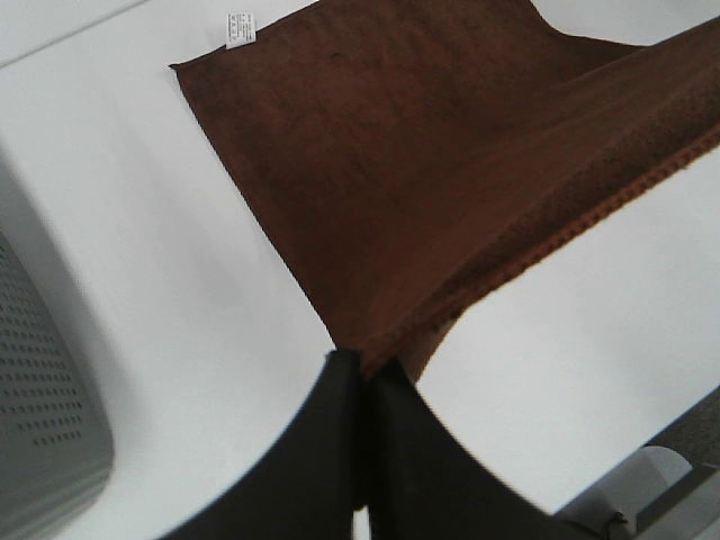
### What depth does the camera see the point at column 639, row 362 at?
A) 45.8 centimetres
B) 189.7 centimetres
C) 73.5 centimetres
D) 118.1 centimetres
A

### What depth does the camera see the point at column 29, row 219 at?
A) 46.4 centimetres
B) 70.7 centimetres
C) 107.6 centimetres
A

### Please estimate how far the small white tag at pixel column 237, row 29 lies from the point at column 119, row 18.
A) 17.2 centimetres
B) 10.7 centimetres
B

